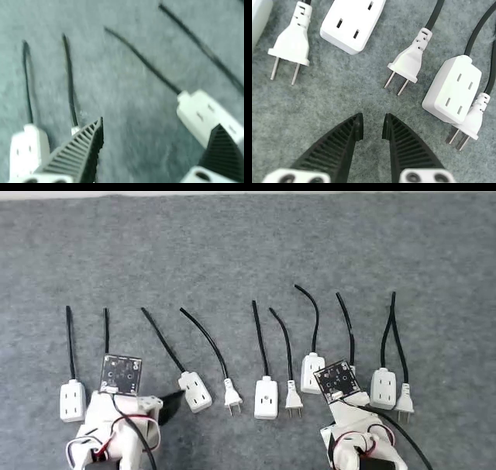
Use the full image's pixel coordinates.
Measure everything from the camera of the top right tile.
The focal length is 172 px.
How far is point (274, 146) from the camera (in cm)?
12.5
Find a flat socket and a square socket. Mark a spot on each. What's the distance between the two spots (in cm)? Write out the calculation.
Flat socket: at (353, 25), depth ≈ 12.8 cm
Square socket: at (452, 89), depth ≈ 14.0 cm
Difference in the image plane ≈ 9.2 cm
Depth difference = 14.0 − 12.8 = 1.2 cm
Straight-line distance = √(difference in the image plane² + depth difference²) = √(9.2² + 1.2²) = 9.3 cm
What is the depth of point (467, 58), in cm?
15.0
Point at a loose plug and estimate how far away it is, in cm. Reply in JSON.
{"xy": [406, 64], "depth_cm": 13.6}
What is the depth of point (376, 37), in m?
0.146
